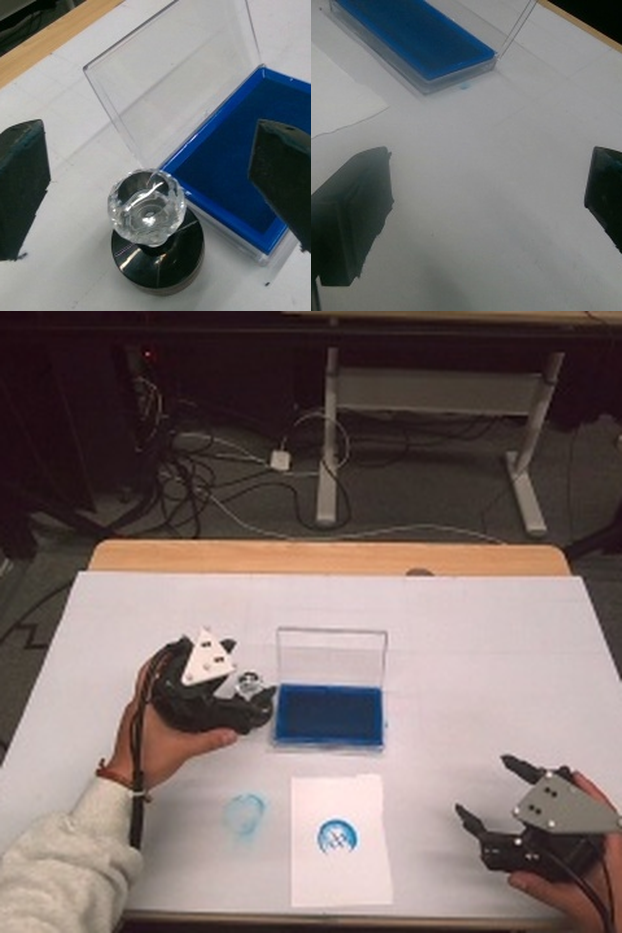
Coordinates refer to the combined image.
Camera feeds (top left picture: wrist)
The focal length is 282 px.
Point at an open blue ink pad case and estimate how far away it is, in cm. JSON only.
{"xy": [230, 153], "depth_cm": 19.2}
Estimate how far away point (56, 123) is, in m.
0.263
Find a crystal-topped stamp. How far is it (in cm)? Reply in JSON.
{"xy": [148, 217], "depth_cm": 12.2}
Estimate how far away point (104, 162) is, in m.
0.226
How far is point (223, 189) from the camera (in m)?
0.177
